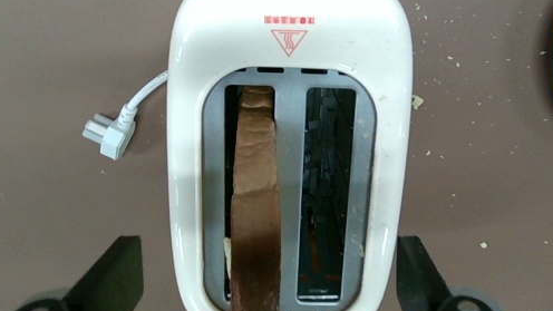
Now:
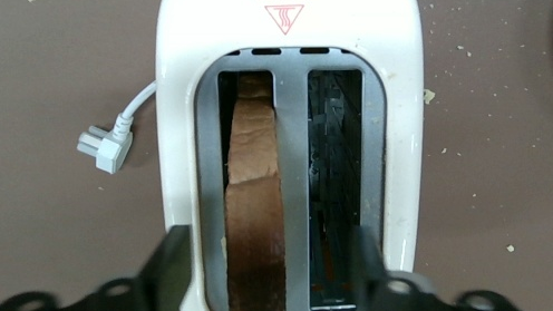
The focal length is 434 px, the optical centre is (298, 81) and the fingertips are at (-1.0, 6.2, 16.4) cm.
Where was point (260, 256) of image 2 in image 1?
[260, 261]
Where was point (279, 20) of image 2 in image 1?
[283, 43]
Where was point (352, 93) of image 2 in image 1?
[346, 105]
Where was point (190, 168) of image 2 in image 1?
[196, 170]
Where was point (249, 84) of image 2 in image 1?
[252, 93]
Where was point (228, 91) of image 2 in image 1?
[233, 102]
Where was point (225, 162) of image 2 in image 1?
[229, 166]
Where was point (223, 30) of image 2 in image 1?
[232, 49]
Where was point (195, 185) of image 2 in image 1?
[200, 184]
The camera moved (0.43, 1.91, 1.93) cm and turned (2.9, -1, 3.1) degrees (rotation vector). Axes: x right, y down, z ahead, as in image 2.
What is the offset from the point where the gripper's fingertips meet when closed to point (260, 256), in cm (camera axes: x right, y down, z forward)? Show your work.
Match in image 1: (260, 261)
Lens distortion: small
Without the rotation = (260, 261) rotated by (-2.9, 1, -3.1) degrees = (277, 289)
Disparity in y = 289 − 256 = 33 px
Pixels from centre = 289 − 81 = 208 px
Depth = (focal length × move down − pixels from centre × move ahead) ÷ disparity = (434 × 1.91 − 208 × 1.93) ÷ 33 = (828.94 − 401.44) ÷ 33 = 427.5 ÷ 33 = 13.0 cm
Right of the camera = (x − centre x) × depth ÷ focal length = (260 − 298) × 13.0 ÷ 434 = -1.1 cm
Down from the camera = (y − centre y) × depth ÷ focal length = (256 − 81) × 13.0 ÷ 434 = 5.2 cm
Offset = (right, down, depth) − fingertips = (-1.1, 5.2, 13.0) − (-1.0, 6.2, 16.4) = (-0.1, -1.0, -3.4) cm
Between the fingers? maybe
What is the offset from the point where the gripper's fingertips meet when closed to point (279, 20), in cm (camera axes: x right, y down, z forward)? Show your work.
Match in image 1: (283, 43)
Lens distortion: small
Without the rotation = (283, 43) rotated by (-2.9, 1, -3.1) degrees = (289, 66)
Disparity in y = 66 − 20 = 46 px
Pixels from centre = 66 − 81 = -15 px
Depth = (focal length × move down − pixels from centre × move ahead) ÷ disparity = (434 × 1.91 − (-15) × 1.93) ÷ 46 = (828.94 − (-28.95)) ÷ 46 = 857.89 ÷ 46 = 18.6 cm
Right of the camera = (x − centre x) × depth ÷ focal length = (279 − 298) × 18.6 ÷ 434 = -0.8 cm
Down from the camera = (y − centre y) × depth ÷ focal length = (20 − 81) × 18.6 ÷ 434 = -2.6 cm
Offset = (right, down, depth) − fingertips = (-0.8, -2.6, 18.6) − (-1.0, 6.2, 16.4) = (0.2, -8.8, 2.2) cm
Between the fingers? no
